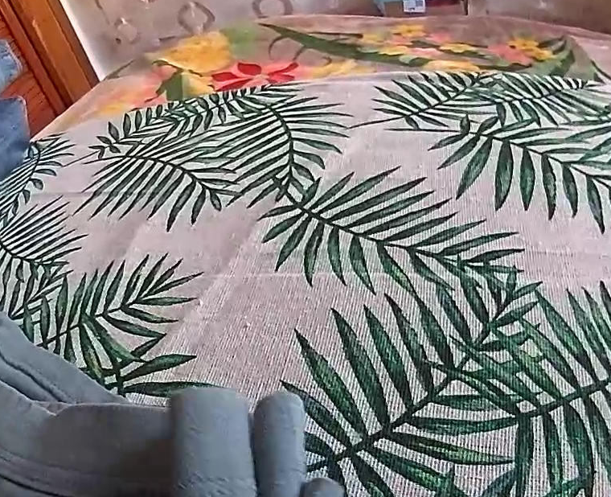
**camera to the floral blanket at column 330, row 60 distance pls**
1112 millimeters

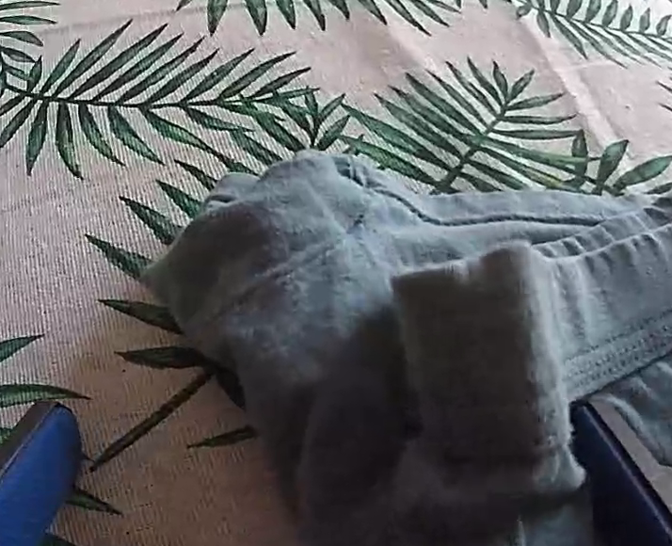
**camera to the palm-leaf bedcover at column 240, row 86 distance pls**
174 millimeters

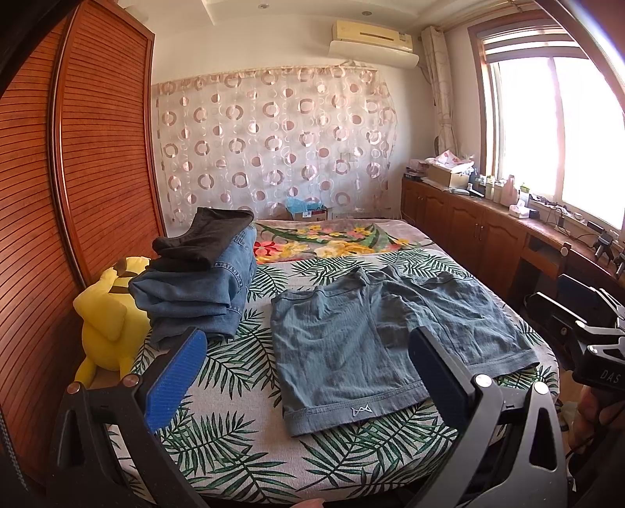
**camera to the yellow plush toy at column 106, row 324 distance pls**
419 millimeters

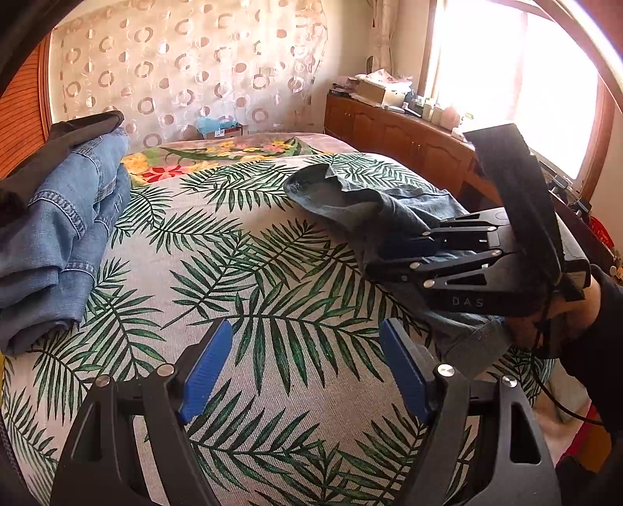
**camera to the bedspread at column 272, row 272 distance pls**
202 millimeters

